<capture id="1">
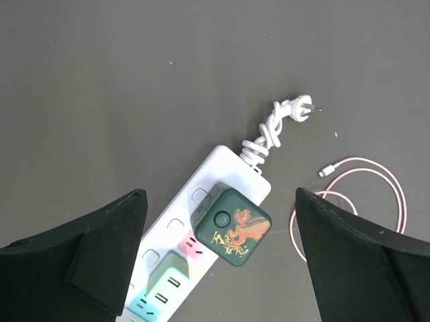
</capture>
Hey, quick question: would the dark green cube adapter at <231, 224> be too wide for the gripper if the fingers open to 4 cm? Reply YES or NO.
YES
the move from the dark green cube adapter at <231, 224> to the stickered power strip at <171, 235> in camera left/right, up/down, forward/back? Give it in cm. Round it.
left 6 cm, down 2 cm, forward 5 cm
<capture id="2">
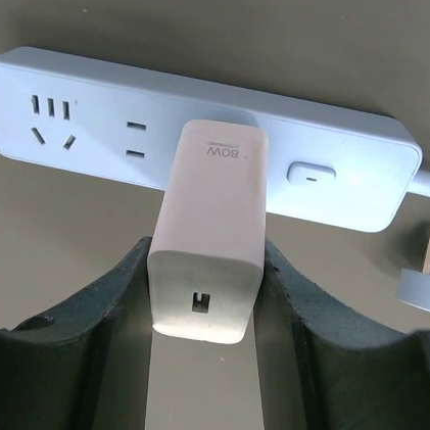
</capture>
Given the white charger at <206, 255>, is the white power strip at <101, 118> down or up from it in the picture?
up
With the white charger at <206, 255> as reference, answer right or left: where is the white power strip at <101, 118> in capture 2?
left
